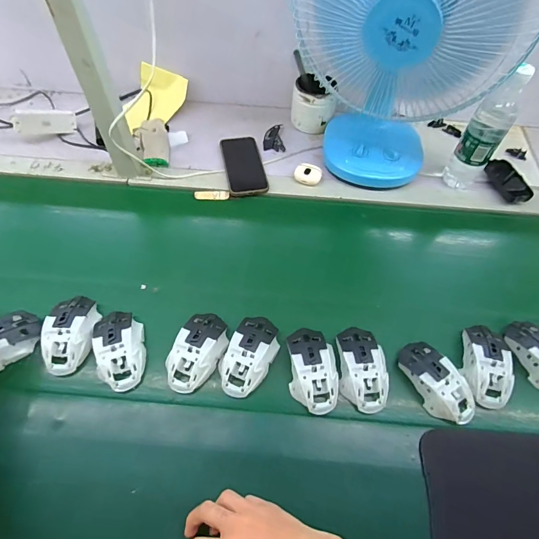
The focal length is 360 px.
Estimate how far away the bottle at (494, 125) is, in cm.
64.6
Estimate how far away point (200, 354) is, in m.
0.492
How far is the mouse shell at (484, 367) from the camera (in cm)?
51.0
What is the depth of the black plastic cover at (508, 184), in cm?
71.5
